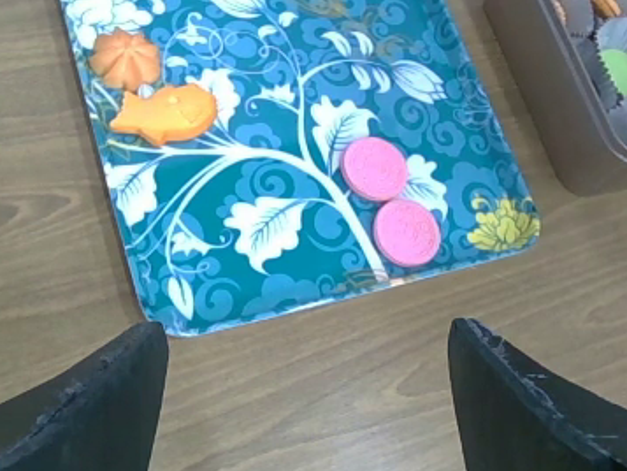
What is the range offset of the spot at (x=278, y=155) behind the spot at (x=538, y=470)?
roughly 332 mm

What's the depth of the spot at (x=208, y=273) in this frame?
roughly 382 mm

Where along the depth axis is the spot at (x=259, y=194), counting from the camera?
roughly 410 mm

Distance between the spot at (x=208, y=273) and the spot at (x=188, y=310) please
roughly 24 mm

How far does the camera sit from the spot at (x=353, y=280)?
roughly 407 mm

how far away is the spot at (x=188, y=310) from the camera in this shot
roughly 372 mm

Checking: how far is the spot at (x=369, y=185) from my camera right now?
roughly 427 mm

